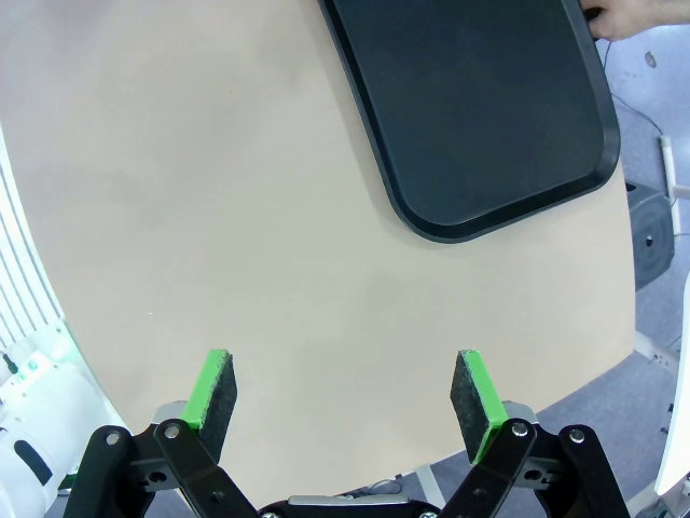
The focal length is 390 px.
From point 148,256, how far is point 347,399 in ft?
0.76

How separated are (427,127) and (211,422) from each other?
287mm

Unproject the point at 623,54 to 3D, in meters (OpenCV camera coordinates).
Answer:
(1.172, -0.900, 1.162)

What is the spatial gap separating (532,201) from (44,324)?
632 millimetres

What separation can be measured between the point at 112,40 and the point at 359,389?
0.40 metres

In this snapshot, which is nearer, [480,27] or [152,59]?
[152,59]

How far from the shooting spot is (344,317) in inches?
13.63

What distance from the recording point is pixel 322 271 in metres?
0.33

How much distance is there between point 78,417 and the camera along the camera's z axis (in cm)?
41.0

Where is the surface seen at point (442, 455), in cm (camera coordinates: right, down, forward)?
(11.1, 21.6, 40.3)

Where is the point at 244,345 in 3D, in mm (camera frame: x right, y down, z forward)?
(-92, 71, 341)

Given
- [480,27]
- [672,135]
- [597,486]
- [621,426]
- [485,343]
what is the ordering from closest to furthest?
[597,486], [480,27], [485,343], [672,135], [621,426]

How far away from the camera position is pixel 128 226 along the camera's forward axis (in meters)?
0.30

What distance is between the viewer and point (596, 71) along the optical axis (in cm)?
30.9

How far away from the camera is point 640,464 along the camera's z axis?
5.765 ft

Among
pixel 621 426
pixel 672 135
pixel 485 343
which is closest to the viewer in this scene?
pixel 485 343

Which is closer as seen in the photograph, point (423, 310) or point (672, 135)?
point (423, 310)

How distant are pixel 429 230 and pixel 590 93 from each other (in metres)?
0.23

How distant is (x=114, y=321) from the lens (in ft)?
1.05

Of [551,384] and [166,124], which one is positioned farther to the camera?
[551,384]

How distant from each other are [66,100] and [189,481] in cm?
35.4

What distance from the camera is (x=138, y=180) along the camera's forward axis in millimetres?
294

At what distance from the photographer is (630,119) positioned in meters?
1.23
